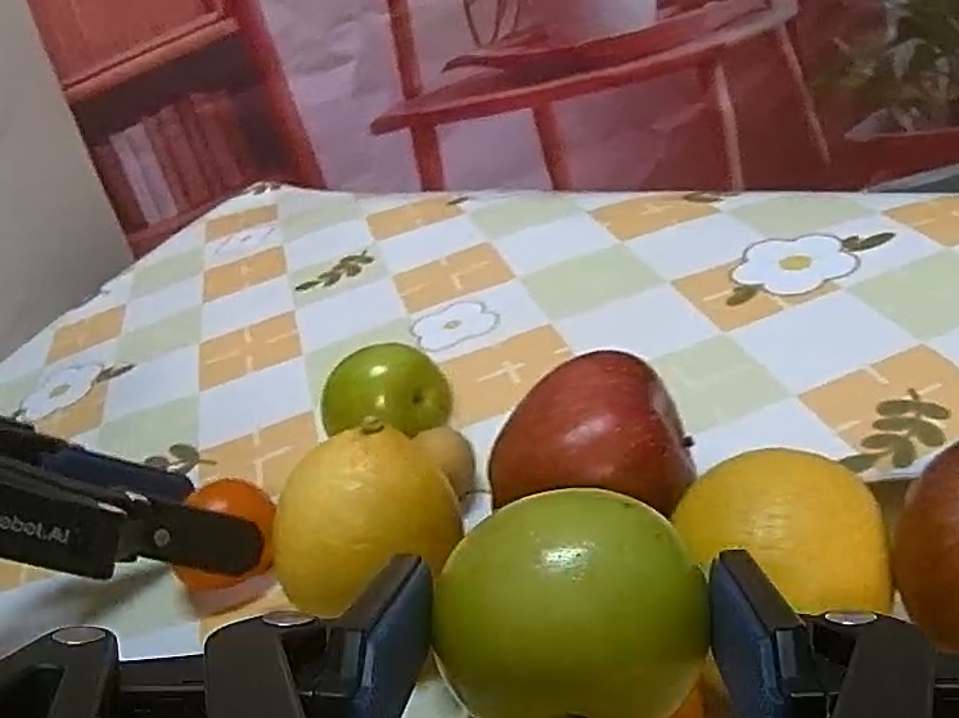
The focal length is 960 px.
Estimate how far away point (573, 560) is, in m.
0.128
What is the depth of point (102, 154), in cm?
83.6
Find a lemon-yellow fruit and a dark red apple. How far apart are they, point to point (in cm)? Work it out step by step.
Lemon-yellow fruit: at (796, 510), depth ≈ 20.4 cm
Dark red apple: at (597, 424), depth ≈ 25.1 cm
Gap across the image ≈ 4.5 cm
Depth gap = 25.1 − 20.4 = 4.7 cm
Straight-line distance = √(gap across the image² + depth gap²) = √(4.5² + 4.7²) = 6.5 cm
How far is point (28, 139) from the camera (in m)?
1.072
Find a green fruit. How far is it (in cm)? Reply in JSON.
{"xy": [567, 632], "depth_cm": 12.4}
